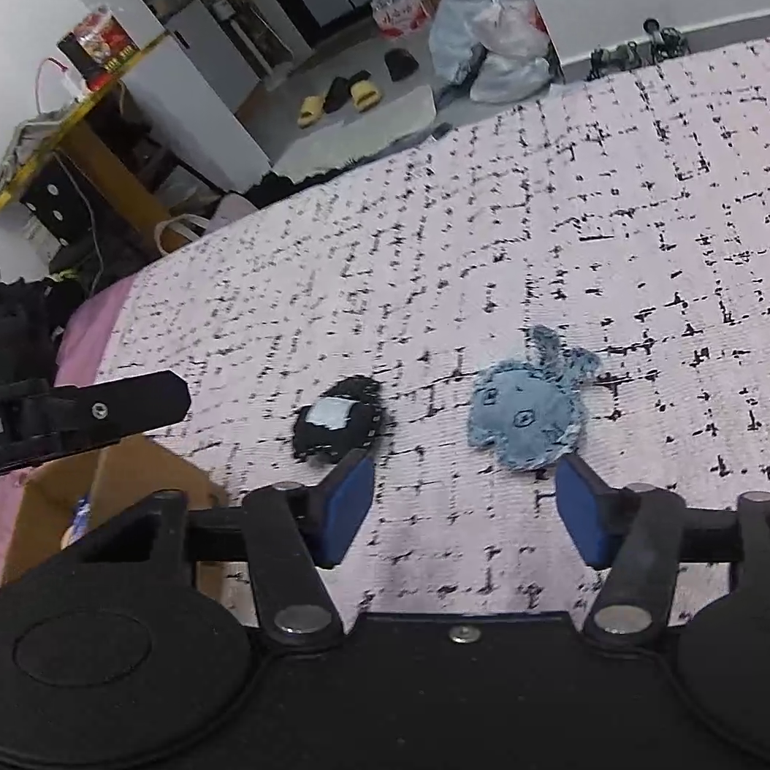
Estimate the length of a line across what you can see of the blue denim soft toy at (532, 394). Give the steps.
Real size: about 6.9 cm
Opposite edges: (508, 467), (554, 331)
Apparent size = sqrt((554 - 508)^2 + (467 - 331)^2) = 144 px
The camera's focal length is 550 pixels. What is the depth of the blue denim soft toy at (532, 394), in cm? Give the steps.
Depth = focal length * real size / apparent size = 550 * 6.9 / 144 = 26.4 cm
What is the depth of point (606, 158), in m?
0.360
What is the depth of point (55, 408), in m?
0.122
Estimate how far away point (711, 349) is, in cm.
24.5
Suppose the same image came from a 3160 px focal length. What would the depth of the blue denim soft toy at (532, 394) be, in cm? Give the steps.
Depth = focal length * real size / apparent size = 3160 * 6.9 / 144 = 151.4 cm
